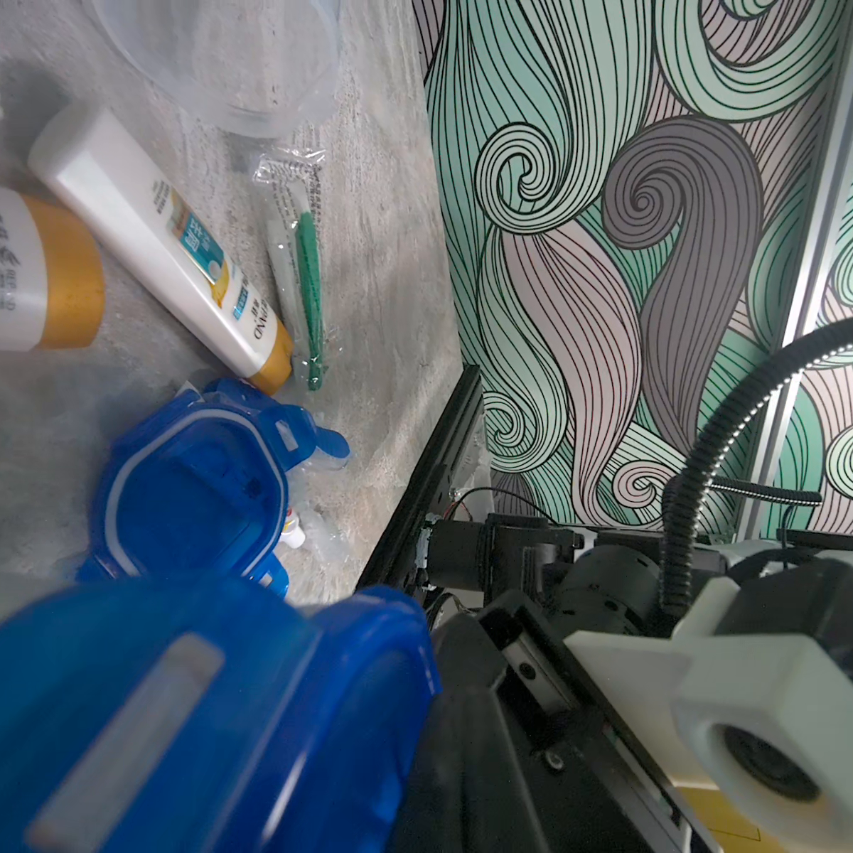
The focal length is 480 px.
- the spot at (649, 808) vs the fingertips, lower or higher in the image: lower
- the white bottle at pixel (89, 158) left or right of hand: left
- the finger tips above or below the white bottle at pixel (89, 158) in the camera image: below
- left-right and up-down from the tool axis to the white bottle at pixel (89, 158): 110 mm left; 93 mm up
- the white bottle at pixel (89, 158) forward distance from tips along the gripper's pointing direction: 101 mm
